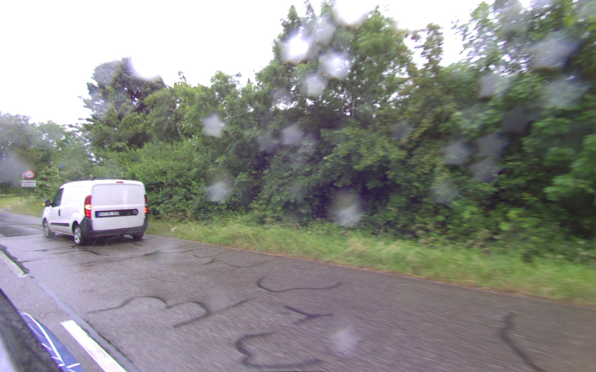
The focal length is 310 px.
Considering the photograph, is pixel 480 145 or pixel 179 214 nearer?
pixel 480 145

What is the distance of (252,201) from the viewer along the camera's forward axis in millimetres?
9572

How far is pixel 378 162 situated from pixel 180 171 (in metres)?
7.44

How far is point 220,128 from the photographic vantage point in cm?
1280

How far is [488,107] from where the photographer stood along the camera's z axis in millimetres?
6844

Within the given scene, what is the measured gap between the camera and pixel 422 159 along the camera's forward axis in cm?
737

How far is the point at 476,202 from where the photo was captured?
6.82 m

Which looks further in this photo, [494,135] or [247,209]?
[247,209]

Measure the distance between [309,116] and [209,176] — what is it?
4472 millimetres

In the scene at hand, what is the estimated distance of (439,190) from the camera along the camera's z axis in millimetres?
7195

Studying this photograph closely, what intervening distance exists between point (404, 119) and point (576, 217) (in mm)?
4245

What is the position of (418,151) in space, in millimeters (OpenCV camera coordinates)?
(2996, -782, 7433)

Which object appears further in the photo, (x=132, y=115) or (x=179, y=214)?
(x=132, y=115)

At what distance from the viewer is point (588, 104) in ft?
19.8

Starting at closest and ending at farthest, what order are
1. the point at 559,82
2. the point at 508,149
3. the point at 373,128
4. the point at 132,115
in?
the point at 559,82
the point at 508,149
the point at 373,128
the point at 132,115

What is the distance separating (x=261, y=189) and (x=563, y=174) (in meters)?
7.57

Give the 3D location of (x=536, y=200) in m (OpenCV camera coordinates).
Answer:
(5.24, 0.33, 6.67)

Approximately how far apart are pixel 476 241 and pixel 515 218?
3.39 feet

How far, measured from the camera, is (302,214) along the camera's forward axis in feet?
31.9

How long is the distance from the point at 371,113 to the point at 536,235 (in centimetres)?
465

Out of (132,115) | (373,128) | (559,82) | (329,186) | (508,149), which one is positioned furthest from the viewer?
(132,115)

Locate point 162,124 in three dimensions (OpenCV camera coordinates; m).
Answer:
(-8.06, -3.64, 19.08)

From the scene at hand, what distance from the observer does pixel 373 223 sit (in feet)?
26.9
